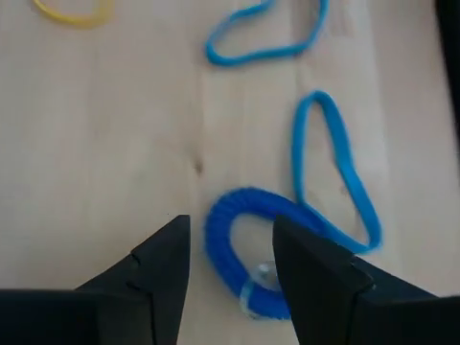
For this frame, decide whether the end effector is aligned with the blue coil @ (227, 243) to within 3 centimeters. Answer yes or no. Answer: yes
